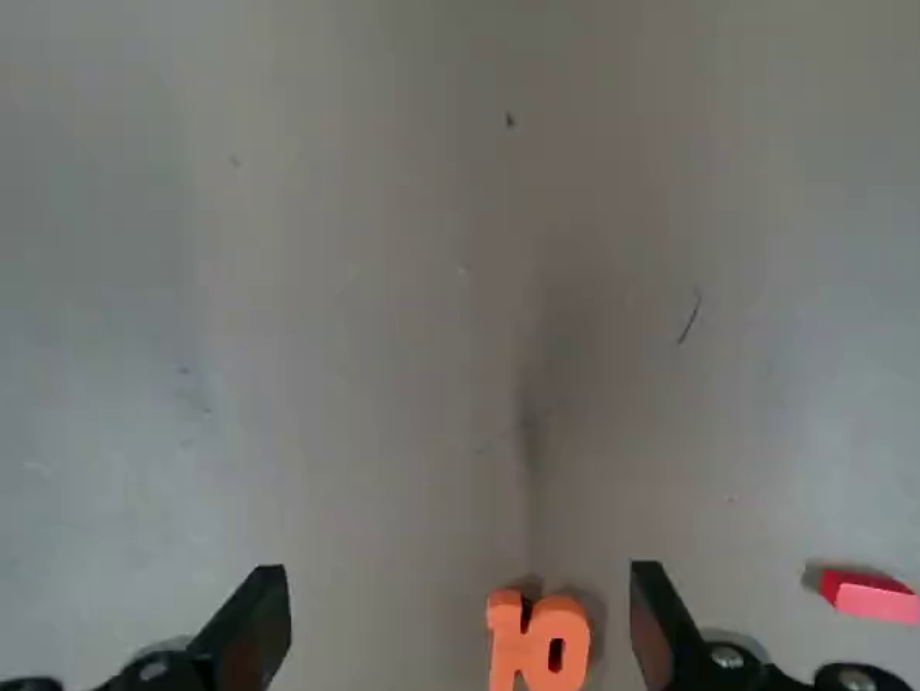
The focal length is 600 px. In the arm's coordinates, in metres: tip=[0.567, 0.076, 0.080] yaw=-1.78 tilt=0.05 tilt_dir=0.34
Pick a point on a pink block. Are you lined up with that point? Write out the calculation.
Pink block: pixel (861, 595)
Going straight down, the gripper lands at: (481, 489)
Offset right in the image ~ 0.141 m
Offset up in the image ~ -0.039 m
Image right, in the arm's axes = (cos(yaw), sin(yaw)) = (cos(-1.78), sin(-1.78)) = (-0.208, -0.978)
Image up, in the arm's axes = (-sin(yaw), cos(yaw)) = (0.978, -0.208)
Move = offset right * image right + offset up * image up = 0.141 * (-0.208, -0.978) + (-0.039) * (0.978, -0.208) = (-0.067, -0.130) m
New position = tip + move = (0.567, 0.076) + (-0.067, -0.130) = (0.500, -0.054) m
Distance to move = sqrt((-0.067)**2 + (-0.130)**2) = 0.146 m
Lined up (within 0.02 m)? 0.146 >= 0.02, so no
